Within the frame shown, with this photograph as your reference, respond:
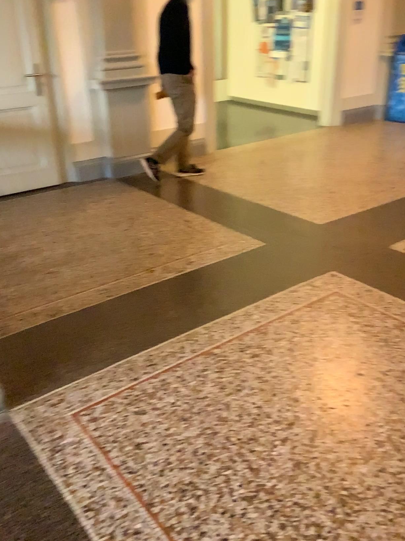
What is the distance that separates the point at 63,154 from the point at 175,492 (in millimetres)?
3894

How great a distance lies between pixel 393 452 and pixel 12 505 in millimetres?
1324

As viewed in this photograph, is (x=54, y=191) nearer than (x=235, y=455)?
No

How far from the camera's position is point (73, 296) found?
3.01 m

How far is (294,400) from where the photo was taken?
2162mm

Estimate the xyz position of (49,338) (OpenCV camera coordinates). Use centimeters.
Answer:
(-76, 34, 262)

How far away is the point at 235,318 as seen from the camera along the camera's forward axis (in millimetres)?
2734

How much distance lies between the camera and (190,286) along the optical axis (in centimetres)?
308

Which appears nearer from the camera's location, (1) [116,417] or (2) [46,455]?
(2) [46,455]

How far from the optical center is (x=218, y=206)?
4335 mm

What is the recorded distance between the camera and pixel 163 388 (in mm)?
2253

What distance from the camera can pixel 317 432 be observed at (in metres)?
1.99

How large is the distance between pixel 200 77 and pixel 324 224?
1.79 metres

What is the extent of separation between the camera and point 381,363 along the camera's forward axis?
2369mm

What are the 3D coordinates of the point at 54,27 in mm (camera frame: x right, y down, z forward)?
(-1291, -2108, 4557)

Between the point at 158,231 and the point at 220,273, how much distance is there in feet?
2.79

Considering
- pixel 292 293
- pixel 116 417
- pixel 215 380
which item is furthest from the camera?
pixel 292 293

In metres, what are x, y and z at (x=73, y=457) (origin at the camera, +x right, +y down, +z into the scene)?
(-0.46, 0.68, 1.90)

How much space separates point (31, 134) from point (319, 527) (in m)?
4.11

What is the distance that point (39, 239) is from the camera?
382 cm

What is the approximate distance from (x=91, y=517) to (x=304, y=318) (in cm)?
147

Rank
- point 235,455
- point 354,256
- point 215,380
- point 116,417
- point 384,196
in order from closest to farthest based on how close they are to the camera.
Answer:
point 235,455 → point 116,417 → point 215,380 → point 354,256 → point 384,196
